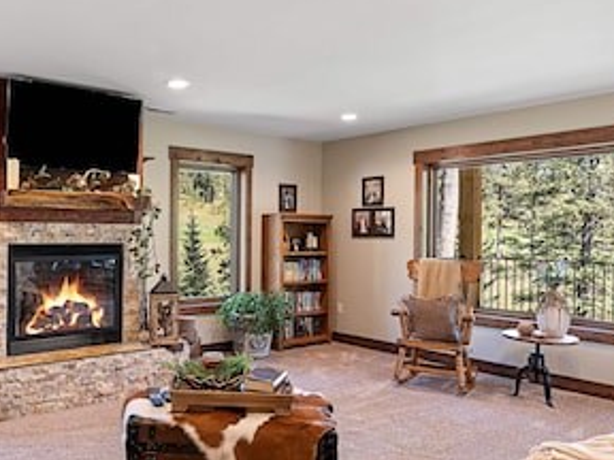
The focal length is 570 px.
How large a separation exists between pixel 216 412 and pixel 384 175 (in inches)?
176

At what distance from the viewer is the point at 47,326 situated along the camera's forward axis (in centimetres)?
404

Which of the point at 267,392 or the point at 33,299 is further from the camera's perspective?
the point at 33,299

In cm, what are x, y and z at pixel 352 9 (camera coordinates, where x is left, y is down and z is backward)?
(-19, -108, -288)

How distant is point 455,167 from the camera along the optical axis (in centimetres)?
597

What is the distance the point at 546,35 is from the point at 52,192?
3.27m

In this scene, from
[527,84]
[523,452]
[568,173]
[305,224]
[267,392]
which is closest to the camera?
[267,392]

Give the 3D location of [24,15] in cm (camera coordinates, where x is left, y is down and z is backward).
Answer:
(143, -108, -266)

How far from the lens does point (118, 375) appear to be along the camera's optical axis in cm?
413

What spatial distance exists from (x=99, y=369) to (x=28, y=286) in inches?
32.2

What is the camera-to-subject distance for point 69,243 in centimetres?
415

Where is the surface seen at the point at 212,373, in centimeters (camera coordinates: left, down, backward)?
(41, 61, -234)

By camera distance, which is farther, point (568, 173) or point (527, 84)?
point (568, 173)

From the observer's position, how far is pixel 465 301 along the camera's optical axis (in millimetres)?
5139

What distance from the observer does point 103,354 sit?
4060 millimetres

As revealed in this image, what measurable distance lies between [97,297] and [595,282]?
410cm

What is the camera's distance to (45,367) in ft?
12.1

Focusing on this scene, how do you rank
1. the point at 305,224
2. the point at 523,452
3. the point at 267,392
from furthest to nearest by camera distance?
1. the point at 305,224
2. the point at 523,452
3. the point at 267,392

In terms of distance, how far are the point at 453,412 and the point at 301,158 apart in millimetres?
3438

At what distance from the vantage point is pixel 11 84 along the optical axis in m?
3.69

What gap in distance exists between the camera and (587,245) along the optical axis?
17.2 ft

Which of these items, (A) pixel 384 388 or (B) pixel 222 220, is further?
(B) pixel 222 220

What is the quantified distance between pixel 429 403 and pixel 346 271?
7.86 feet
